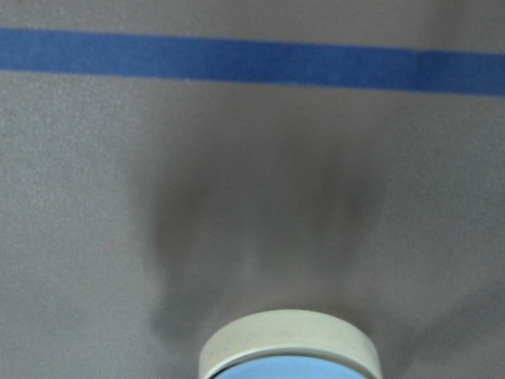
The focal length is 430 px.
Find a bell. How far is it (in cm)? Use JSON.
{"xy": [290, 346], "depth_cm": 13.4}
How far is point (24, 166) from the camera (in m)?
0.12
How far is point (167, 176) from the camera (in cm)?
12.0
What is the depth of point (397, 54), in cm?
9.9
